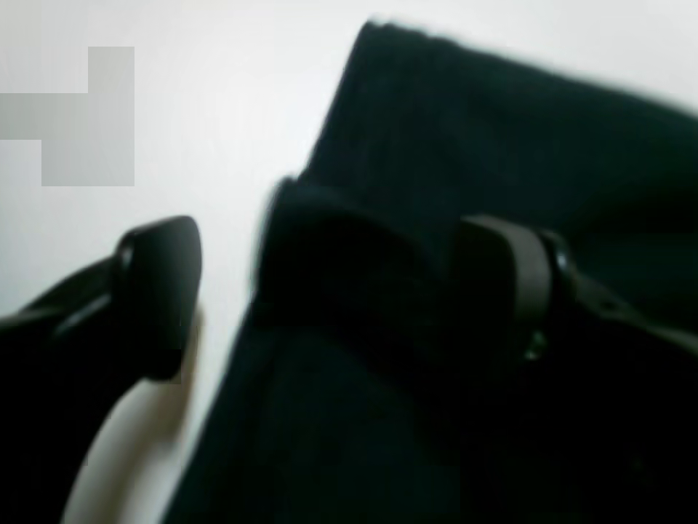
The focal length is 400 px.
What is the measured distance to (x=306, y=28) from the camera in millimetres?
175

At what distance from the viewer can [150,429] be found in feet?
0.415

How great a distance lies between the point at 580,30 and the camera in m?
0.174

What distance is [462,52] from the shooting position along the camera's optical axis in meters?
0.171

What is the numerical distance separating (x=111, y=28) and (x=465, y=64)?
6.29 inches

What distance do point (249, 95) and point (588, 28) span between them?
148mm

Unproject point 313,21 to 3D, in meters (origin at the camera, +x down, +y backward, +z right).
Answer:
(-0.107, -0.177, -0.016)

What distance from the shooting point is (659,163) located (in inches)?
5.32

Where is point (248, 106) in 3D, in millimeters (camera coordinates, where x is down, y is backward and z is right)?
(-65, -163, -42)

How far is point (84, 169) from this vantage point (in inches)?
6.09

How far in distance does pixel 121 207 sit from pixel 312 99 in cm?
8.8

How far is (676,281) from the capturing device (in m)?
0.124

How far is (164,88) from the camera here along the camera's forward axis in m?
0.166

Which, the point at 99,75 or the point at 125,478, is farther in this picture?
the point at 99,75

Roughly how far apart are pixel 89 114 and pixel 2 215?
0.054 m

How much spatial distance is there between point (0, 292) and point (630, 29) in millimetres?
277

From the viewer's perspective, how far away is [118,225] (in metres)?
0.147

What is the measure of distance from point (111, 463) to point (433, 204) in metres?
0.135

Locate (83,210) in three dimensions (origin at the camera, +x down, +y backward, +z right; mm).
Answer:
(-20, -150, -105)
